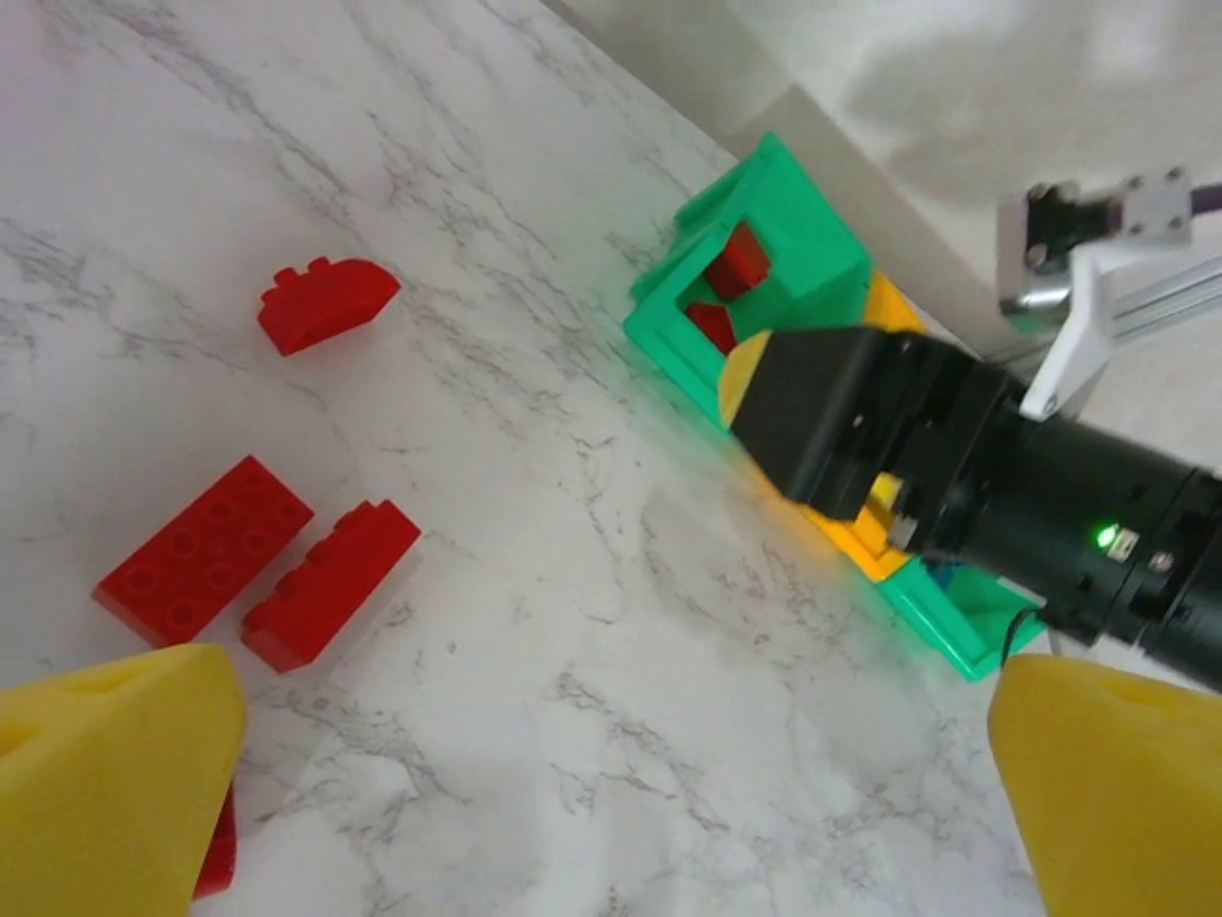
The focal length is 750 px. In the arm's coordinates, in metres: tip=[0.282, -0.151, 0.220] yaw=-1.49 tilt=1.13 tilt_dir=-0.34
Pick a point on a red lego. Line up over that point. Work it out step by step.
Red lego: pixel (176, 583)
Spot straight below the gripper: (190, 761)
Gap right in the image ≈ -0.021 m
Gap up in the image ≈ 0.050 m
Image right, in the arm's axes = (cos(yaw), sin(yaw)) = (cos(-1.49), sin(-1.49)) = (0.081, -0.997)
Image up, in the arm's axes = (-sin(yaw), cos(yaw)) = (0.997, 0.081)
Move = gap right * image right + gap up * image up = -0.021 * (0.081, -0.997) + 0.050 * (0.997, 0.081) = (0.048, 0.025) m
New position = tip + move = (0.282, -0.151) + (0.048, 0.025) = (0.330, -0.126) m
Length of the move = sqrt(0.048^2 + 0.025^2) = 0.054 m
Lined up before moving (within 0.02 m)? 0.054 >= 0.02, so no
